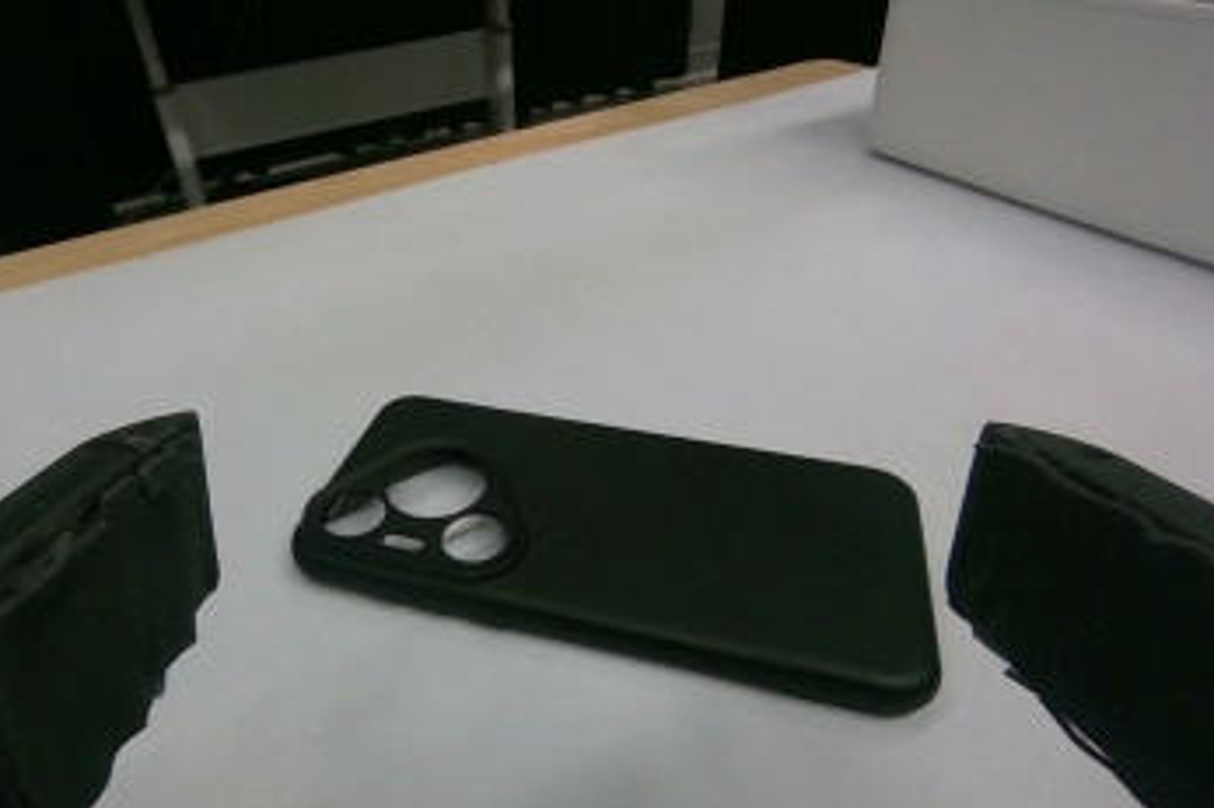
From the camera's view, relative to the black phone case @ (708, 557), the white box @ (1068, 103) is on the right.
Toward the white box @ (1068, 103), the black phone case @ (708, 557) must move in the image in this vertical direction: up.
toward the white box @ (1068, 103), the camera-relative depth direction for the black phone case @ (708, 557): farther
